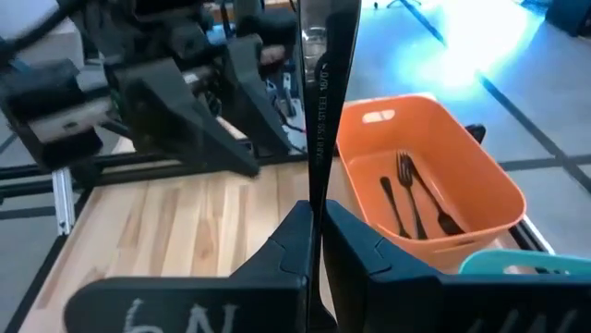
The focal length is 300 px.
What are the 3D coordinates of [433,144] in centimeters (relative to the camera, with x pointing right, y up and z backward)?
(25.0, 3.8, -54.1)

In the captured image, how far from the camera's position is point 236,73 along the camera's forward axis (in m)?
0.181

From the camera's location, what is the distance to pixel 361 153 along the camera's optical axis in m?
0.586

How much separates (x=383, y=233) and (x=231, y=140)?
10.01 inches

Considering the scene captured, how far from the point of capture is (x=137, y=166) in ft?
2.062

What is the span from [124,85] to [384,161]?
50.4 cm

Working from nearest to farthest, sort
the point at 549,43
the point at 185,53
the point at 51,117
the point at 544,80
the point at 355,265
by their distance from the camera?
the point at 355,265
the point at 51,117
the point at 185,53
the point at 544,80
the point at 549,43

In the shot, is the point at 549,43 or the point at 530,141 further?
the point at 549,43

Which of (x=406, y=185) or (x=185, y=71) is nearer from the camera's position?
(x=185, y=71)

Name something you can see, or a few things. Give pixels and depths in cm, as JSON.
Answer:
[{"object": "black fork", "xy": [325, 102], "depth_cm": 8.9}]

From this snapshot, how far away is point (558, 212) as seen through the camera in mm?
1378

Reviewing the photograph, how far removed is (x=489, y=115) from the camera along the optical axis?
75.53 inches

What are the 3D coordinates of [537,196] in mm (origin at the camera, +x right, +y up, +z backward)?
(1179, -150, -1445)

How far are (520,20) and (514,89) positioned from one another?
129.5 centimetres

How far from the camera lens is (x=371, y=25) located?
3.131 metres

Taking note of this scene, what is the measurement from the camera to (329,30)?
0.082m

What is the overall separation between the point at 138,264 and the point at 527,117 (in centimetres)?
223.9

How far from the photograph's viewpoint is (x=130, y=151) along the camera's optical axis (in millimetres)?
655
